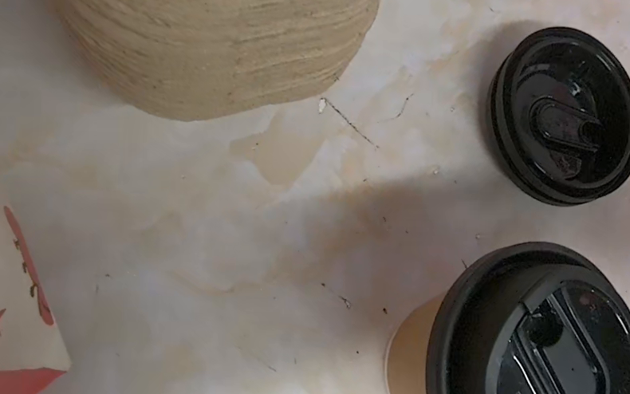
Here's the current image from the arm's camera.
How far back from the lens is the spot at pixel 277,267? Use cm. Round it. 26 cm or so.
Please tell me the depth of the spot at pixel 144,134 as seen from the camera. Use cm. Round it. Depth: 26 cm.
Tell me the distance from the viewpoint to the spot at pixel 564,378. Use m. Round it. Looks like 0.16 m.
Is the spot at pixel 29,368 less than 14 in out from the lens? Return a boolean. True
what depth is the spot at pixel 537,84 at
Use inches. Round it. The spot at pixel 537,84 sits about 12 in away.
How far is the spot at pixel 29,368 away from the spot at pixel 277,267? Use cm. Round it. About 10 cm apart.
